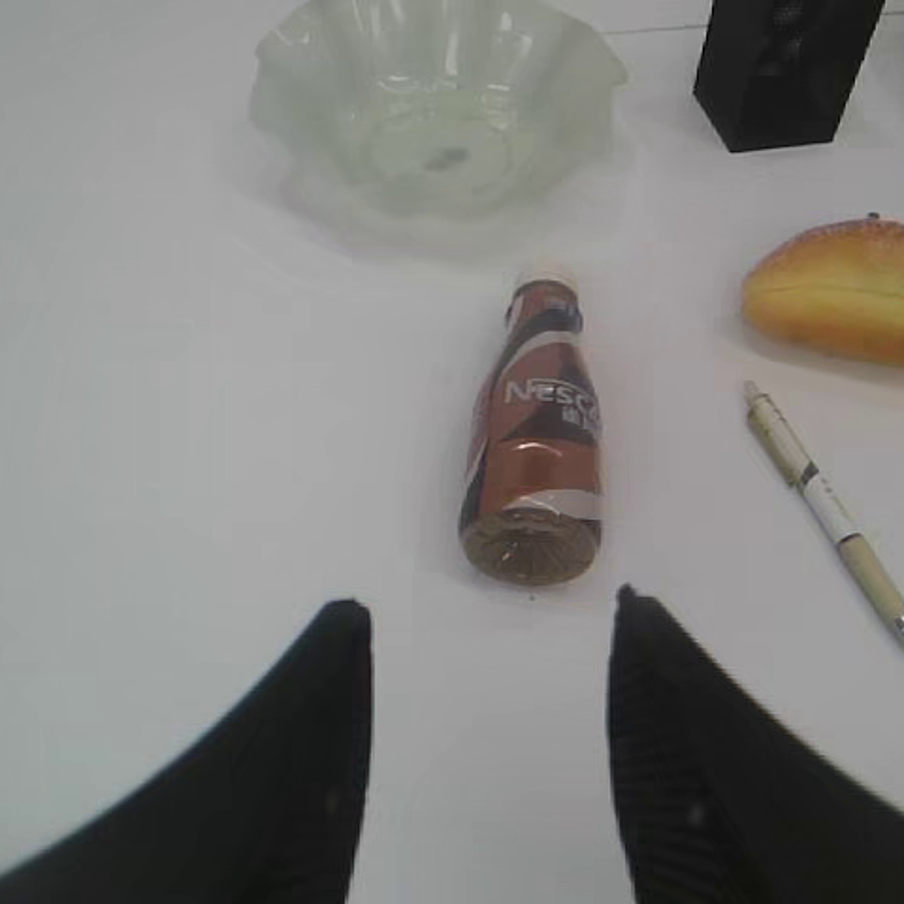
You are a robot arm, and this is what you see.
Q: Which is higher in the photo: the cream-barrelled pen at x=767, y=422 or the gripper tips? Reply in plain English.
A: The cream-barrelled pen at x=767, y=422 is higher in the photo.
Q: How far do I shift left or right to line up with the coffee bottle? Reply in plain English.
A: 0.8 inches right or so.
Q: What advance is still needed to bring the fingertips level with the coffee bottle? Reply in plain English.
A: Close to 8.6 inches.
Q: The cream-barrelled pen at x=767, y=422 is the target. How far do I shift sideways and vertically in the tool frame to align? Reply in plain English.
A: Move 5.4 inches right and 3.4 inches down.
